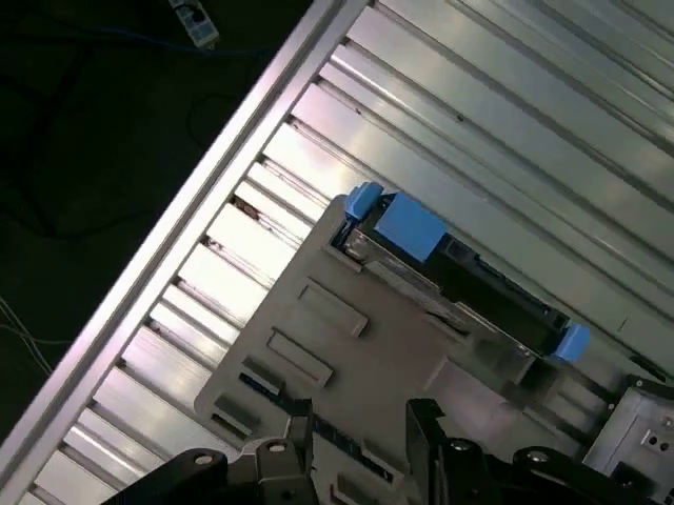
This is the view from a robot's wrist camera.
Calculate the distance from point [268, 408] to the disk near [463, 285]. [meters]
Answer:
0.206 meters
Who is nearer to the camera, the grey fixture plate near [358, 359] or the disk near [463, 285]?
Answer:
The disk
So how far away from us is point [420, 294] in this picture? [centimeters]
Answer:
23.9 centimeters
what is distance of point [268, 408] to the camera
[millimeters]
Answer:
322 millimeters
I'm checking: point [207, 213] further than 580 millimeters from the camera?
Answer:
No
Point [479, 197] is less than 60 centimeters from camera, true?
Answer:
Yes
